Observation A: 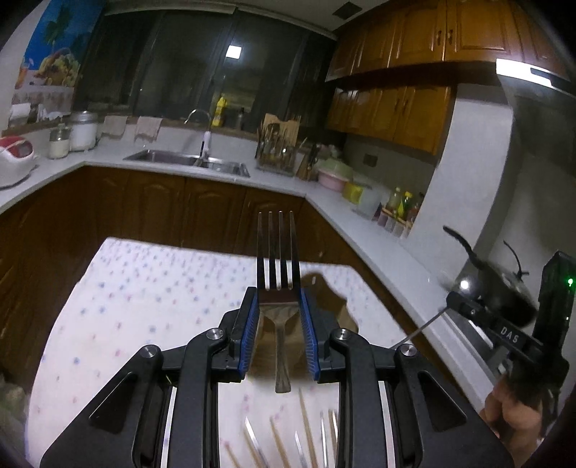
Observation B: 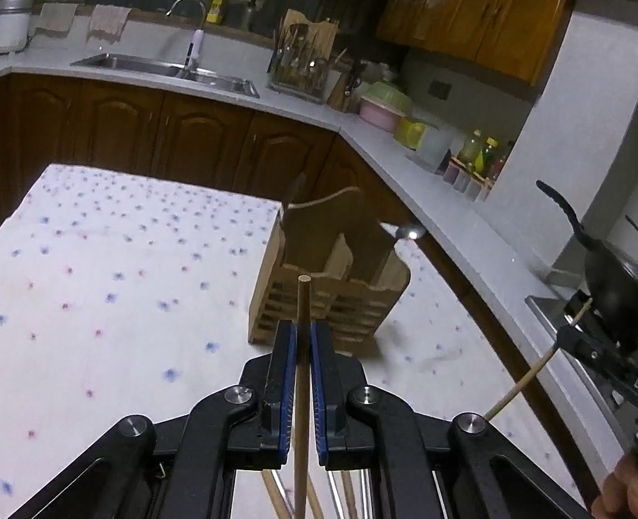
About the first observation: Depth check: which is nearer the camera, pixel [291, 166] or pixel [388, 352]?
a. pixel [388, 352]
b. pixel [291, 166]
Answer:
a
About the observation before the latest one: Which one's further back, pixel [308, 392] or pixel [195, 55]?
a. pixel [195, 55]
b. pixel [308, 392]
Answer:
a
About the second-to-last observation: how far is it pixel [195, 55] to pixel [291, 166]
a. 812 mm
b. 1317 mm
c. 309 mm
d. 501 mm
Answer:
b
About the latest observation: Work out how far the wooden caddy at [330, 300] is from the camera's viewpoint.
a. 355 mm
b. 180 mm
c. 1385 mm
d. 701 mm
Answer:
a
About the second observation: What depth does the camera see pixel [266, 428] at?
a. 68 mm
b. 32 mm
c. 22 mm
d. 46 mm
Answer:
a
